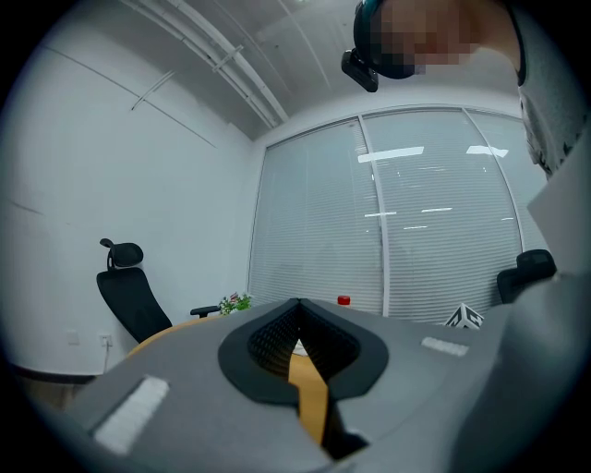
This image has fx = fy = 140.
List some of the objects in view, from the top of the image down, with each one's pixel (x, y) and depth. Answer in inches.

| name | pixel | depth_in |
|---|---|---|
| red bottle cap | [343, 300] | 12.4 |
| green potted plant | [235, 302] | 18.5 |

